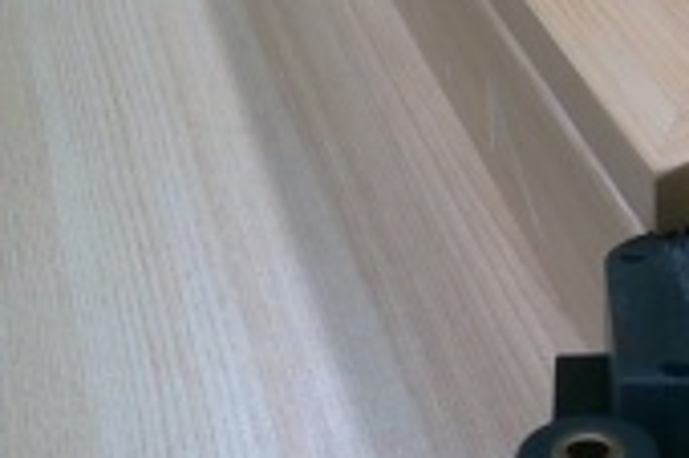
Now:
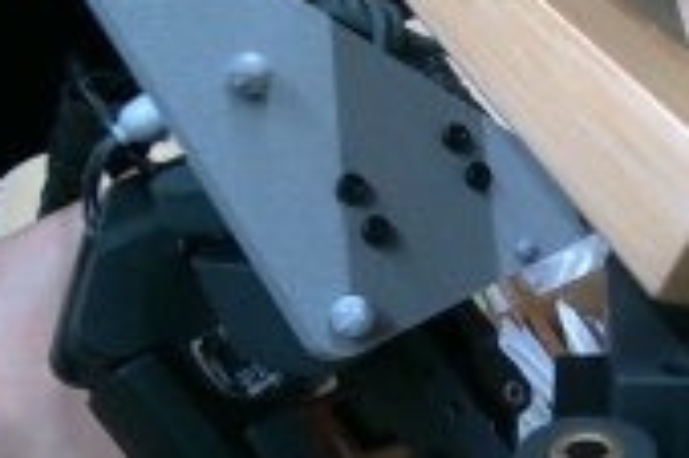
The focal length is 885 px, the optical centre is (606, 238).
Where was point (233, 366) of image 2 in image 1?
out of view
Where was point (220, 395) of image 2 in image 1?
out of view
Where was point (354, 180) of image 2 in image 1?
out of view
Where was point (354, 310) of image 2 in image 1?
out of view
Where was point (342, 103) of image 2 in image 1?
out of view
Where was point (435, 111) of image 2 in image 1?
out of view
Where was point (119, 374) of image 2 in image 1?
out of view
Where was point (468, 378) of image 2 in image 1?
out of view
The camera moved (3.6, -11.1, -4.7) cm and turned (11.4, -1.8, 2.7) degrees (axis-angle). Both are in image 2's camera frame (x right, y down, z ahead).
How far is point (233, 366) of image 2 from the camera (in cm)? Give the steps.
Match in image 1: out of view, so can't triangulate
Estimated depth ≈ 16.1 cm
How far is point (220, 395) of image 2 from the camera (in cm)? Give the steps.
Match in image 1: out of view, so can't triangulate
Estimated depth ≈ 16.0 cm
